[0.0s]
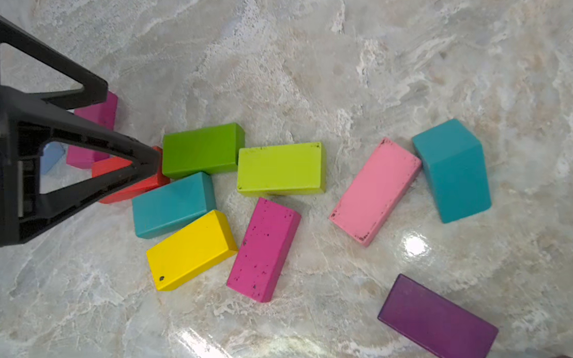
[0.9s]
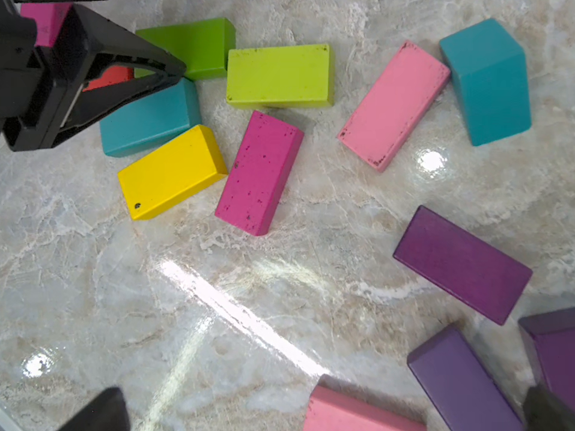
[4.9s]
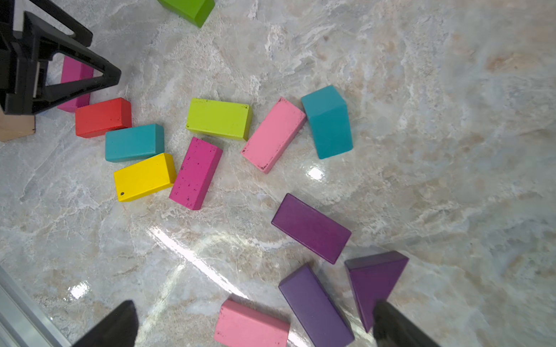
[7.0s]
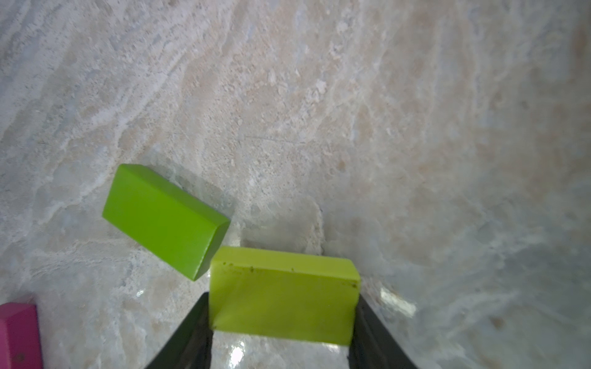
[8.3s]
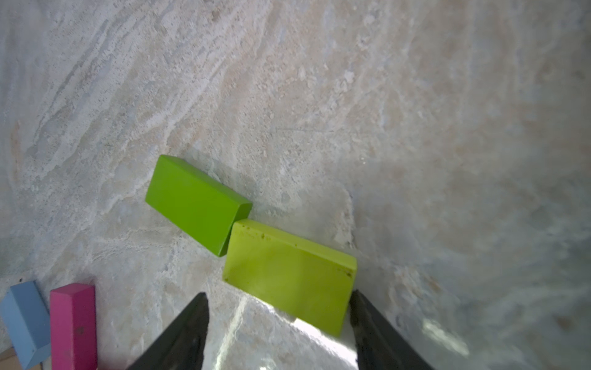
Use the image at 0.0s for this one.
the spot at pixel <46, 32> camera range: 37.8 cm
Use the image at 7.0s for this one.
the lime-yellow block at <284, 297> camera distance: 7.4 cm
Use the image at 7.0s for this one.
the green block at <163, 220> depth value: 10.1 cm
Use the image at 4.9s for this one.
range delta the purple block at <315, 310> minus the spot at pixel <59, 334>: -4.5 cm
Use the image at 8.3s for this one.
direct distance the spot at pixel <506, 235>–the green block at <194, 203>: 14.0 cm
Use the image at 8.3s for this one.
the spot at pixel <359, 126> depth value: 10.0 cm
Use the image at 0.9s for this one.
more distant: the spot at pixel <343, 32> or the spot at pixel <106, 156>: the spot at pixel <106, 156>
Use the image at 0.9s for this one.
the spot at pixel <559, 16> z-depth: 18.6 cm
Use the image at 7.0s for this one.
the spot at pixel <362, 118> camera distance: 9.5 cm
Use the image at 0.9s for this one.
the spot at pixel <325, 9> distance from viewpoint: 22.6 cm
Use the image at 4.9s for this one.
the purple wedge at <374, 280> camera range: 17.6 cm
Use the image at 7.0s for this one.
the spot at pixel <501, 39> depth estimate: 8.3 cm
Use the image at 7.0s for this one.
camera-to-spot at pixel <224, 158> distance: 10.9 cm
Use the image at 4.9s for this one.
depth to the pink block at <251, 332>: 19.7 cm
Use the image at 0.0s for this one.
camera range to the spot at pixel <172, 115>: 29.9 cm
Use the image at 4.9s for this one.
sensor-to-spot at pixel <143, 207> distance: 24.1 cm
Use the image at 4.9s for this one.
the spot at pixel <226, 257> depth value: 22.3 cm
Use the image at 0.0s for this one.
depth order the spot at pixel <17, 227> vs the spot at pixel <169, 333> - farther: the spot at pixel <169, 333>
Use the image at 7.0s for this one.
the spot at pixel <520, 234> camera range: 8.5 cm
